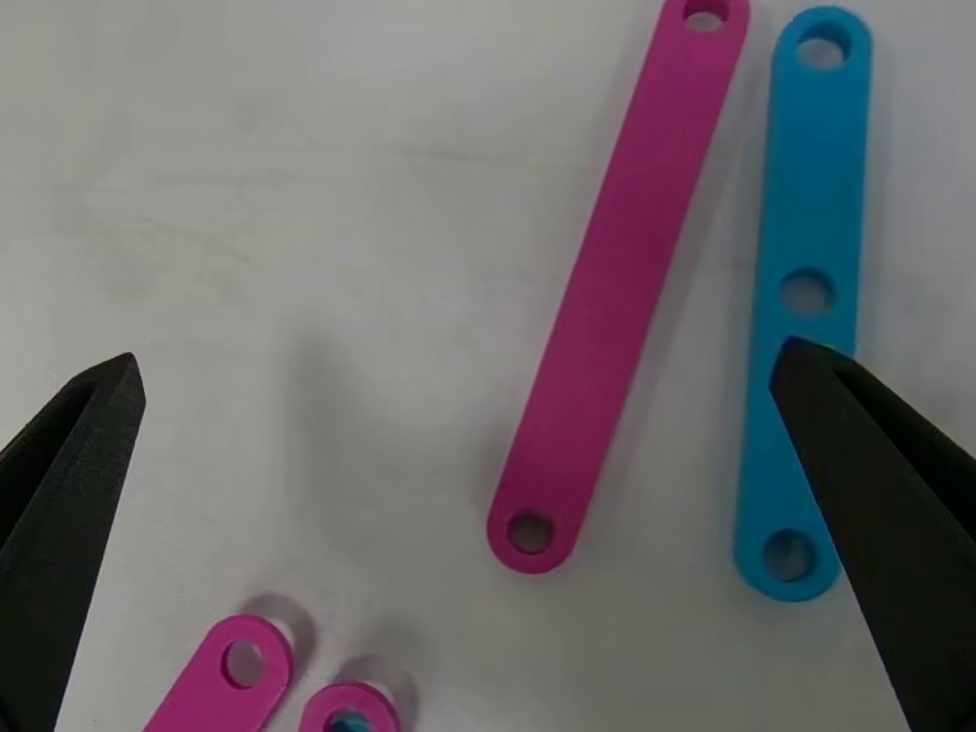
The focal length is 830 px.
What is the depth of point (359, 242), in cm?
18.4
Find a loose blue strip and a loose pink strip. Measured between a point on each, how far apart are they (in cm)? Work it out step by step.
Loose blue strip: at (804, 294), depth: about 15.9 cm
Loose pink strip: at (621, 269), depth: about 16.3 cm
Gap in the image plane: about 3.5 cm
Depth gap = 16.3 - 15.9 = 0.4 cm
Total distance = sqrt(gap in the image plane^2 + depth gap^2) = sqrt(3.5^2 + 0.4^2) = 3.5 cm
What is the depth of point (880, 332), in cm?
16.1
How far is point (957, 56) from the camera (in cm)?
16.6
